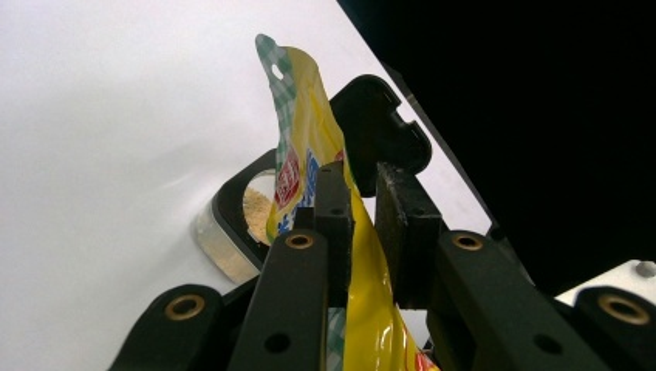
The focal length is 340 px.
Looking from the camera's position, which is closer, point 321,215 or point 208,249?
point 321,215

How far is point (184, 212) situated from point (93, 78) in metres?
0.129

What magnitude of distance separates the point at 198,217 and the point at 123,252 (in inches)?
2.32

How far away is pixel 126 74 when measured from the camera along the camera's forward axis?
279mm

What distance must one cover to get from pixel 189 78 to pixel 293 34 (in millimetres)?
149

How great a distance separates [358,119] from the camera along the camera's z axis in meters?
0.218

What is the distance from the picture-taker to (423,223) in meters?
0.080

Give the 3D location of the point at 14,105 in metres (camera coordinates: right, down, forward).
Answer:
(-0.218, -0.055, 0.232)

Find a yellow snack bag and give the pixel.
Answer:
(310, 164)

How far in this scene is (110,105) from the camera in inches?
10.45

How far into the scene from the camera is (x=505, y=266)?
0.219 feet

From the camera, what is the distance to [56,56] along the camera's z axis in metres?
0.256

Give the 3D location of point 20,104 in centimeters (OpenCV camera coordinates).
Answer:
(-21.6, -5.7, 23.4)

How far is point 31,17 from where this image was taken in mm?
255

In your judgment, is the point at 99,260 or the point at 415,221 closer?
the point at 415,221

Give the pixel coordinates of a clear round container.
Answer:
(249, 224)

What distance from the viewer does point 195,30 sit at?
0.330 m

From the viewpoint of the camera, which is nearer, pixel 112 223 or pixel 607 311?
pixel 607 311

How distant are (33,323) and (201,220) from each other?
0.116 metres
